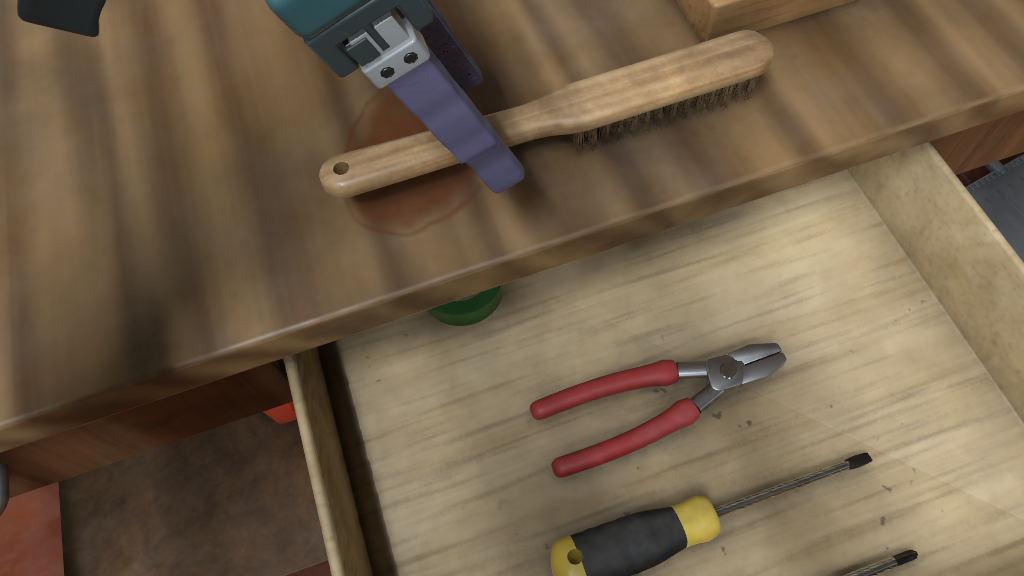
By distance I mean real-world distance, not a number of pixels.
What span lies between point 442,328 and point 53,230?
0.249 metres

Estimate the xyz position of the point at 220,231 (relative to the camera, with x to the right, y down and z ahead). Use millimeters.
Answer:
(-169, -33, 432)

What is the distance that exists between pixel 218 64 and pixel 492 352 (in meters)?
0.266

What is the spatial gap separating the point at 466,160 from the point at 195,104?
0.837 ft

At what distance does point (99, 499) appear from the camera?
42.21 inches

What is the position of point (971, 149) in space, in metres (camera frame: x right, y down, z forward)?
(0.340, -0.102, 0.553)

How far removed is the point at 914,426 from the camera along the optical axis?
0.488 metres

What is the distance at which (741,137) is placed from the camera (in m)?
0.444

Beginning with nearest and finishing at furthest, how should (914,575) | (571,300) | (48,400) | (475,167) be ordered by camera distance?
1. (475,167)
2. (48,400)
3. (914,575)
4. (571,300)

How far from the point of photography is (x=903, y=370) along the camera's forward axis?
0.506 metres

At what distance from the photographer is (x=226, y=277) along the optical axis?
1.371 feet

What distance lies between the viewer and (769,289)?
538 mm

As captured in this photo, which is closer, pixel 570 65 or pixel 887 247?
pixel 570 65

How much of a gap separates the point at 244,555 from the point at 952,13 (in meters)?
1.009

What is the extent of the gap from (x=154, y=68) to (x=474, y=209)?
9.66 inches

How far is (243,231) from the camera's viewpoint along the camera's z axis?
43.1 centimetres

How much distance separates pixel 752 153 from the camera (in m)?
0.438

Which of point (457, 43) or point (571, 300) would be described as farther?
point (571, 300)

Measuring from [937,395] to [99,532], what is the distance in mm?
1061

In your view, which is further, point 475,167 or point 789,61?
point 789,61

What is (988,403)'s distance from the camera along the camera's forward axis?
49.2 cm

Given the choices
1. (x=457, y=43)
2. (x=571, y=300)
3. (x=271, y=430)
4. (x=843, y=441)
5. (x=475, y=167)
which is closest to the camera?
(x=475, y=167)

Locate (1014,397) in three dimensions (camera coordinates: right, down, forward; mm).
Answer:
(327, 71, 485)
